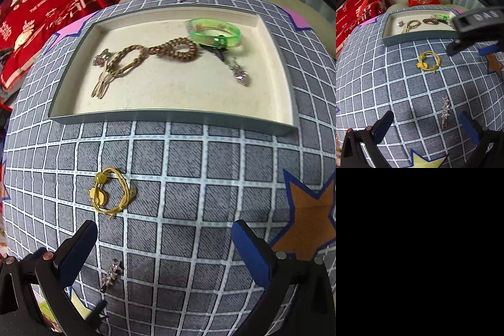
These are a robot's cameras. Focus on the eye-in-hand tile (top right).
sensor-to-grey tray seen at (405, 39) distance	18.6 cm
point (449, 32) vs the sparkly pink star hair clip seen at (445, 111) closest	The sparkly pink star hair clip seen at (445, 111)
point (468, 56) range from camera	18.5 cm
